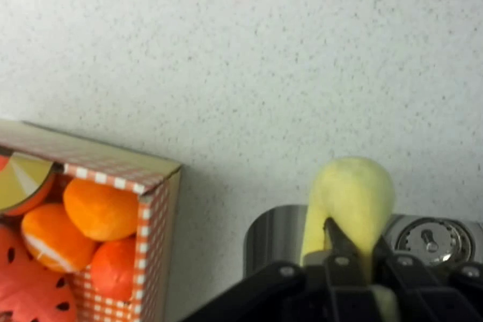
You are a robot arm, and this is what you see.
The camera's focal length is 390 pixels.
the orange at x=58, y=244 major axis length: 5.6 centimeters.
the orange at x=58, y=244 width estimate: 3.6 centimeters.
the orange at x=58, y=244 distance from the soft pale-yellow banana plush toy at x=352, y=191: 22.6 centimeters.
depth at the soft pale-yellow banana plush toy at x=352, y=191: 16.5 centimeters.
